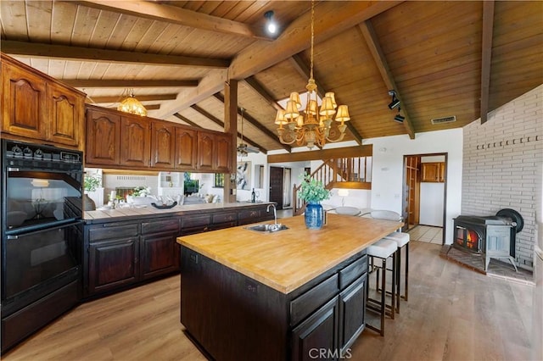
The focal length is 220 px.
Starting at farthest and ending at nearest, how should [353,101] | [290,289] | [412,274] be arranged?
1. [353,101]
2. [412,274]
3. [290,289]

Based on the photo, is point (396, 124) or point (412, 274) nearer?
point (412, 274)

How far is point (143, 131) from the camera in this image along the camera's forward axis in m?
3.29

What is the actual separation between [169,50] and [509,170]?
6377 mm

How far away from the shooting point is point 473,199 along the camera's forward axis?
15.9 feet

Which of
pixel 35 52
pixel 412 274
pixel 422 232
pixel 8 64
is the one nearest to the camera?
pixel 8 64

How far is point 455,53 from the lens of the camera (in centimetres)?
349

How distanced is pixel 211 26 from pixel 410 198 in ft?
23.9

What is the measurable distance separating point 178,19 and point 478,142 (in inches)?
236

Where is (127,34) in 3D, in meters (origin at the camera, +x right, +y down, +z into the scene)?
(-1.88, -1.91, 2.91)

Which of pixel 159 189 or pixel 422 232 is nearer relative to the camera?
pixel 422 232

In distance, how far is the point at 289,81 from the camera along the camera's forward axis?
196 inches

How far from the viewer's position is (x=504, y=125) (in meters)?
4.27

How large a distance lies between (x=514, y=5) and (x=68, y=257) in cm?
596

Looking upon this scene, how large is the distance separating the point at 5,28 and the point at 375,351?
4.85 meters

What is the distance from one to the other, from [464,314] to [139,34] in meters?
5.16

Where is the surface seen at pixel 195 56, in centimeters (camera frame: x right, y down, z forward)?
(-133, -218, 391)

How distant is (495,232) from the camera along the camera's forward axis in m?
3.63

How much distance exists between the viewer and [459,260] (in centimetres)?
406

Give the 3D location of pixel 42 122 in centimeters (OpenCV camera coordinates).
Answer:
(-215, -55, 209)

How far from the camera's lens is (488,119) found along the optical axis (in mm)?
4539

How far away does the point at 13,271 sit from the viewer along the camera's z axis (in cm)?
185
